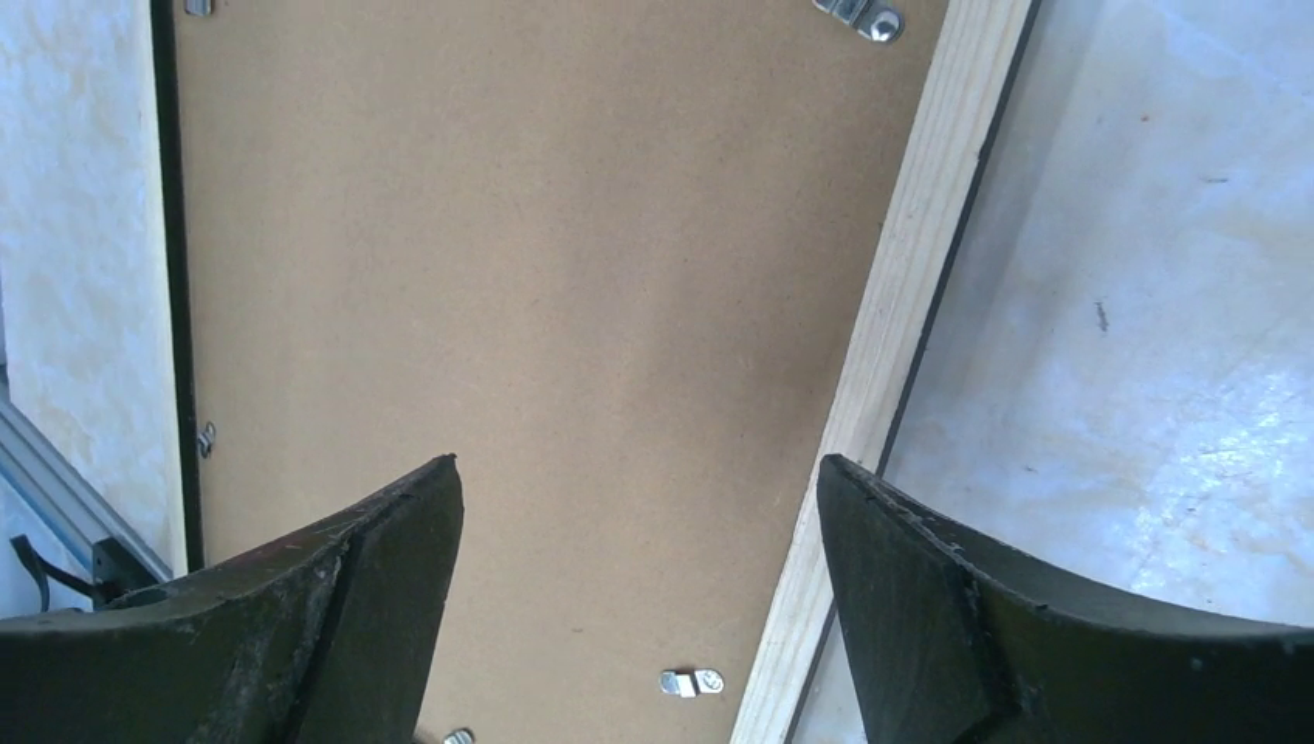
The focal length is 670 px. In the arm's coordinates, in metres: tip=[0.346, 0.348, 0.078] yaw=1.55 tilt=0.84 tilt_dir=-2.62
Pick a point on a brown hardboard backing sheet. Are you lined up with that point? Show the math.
Brown hardboard backing sheet: at (535, 202)
Where the gripper would land if it went straight down: (738, 417)
Gap right in the picture ≈ -0.072 m
Gap up in the picture ≈ 0.064 m
Picture right, in the arm's axes = (cos(yaw), sin(yaw)) = (cos(1.55), sin(1.55)) = (0.021, 1.000)
Picture up, in the arm's axes = (-sin(yaw), cos(yaw)) = (-1.000, 0.021)
Move = gap right · picture right + gap up · picture up = -0.072 · (0.021, 1.000) + 0.064 · (-1.000, 0.021) = (-0.066, -0.071) m
Goal = tip + move = (0.346, 0.348) + (-0.066, -0.071) = (0.280, 0.277) m
Length of the move = √((-0.066)² + (-0.071)²) = 0.097 m
Lined up (within 0.02 m)? 0.097 ≥ 0.02, so no
